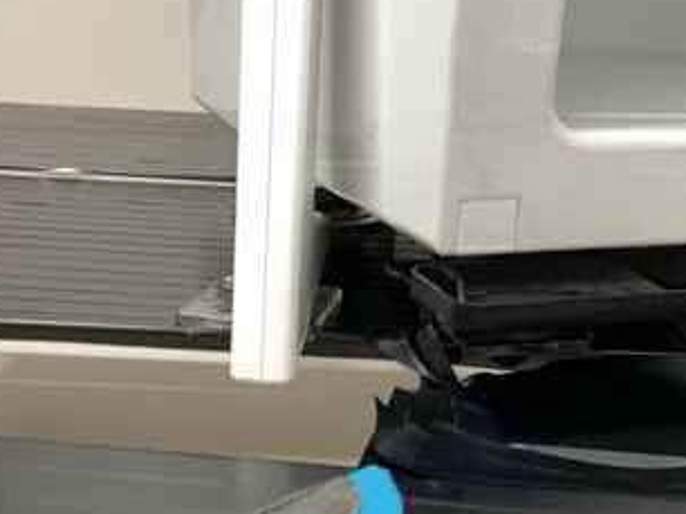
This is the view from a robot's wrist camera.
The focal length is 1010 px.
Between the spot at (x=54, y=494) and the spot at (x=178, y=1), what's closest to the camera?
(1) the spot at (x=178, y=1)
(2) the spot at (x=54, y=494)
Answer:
2
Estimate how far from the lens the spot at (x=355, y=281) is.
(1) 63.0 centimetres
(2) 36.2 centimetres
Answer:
2
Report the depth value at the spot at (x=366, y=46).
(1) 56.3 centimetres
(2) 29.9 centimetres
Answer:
2
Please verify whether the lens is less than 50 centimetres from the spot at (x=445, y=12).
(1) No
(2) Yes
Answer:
2
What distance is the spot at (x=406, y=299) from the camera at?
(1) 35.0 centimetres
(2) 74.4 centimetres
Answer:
1
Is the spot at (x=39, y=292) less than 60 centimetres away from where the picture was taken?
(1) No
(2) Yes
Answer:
2
